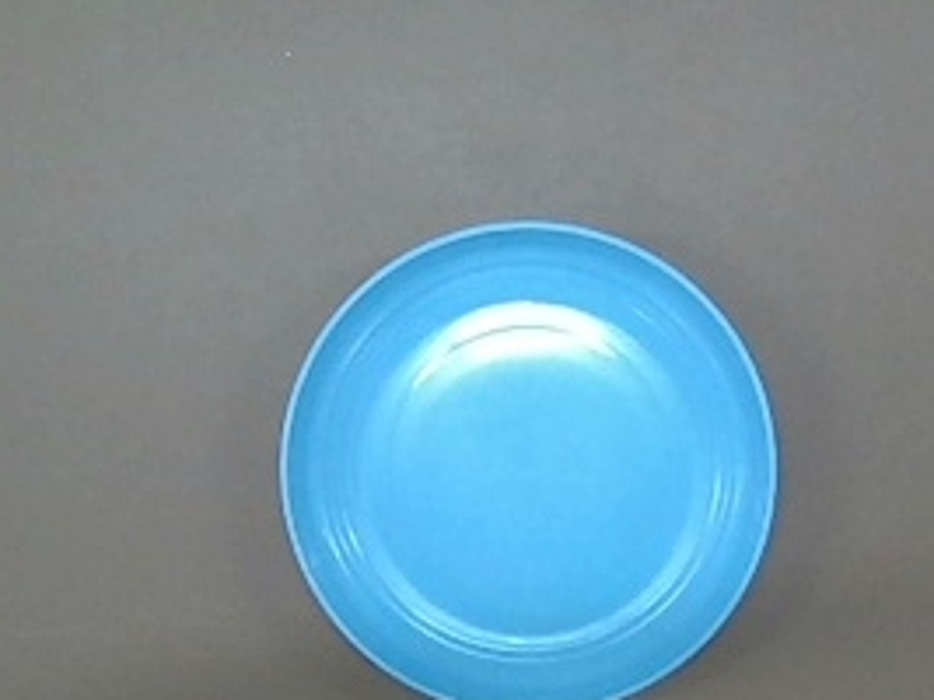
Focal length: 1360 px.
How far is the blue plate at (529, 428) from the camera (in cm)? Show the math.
Actual size: about 19.6 cm
Edges: (285, 467), (774, 467)
Size in the image = 774 - 285 = 489 px
Depth = focal length * actual size / size in the image = 1360 * 19.6 / 489 = 54.5 cm
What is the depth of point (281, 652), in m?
0.573
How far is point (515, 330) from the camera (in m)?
0.552
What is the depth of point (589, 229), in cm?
52.7
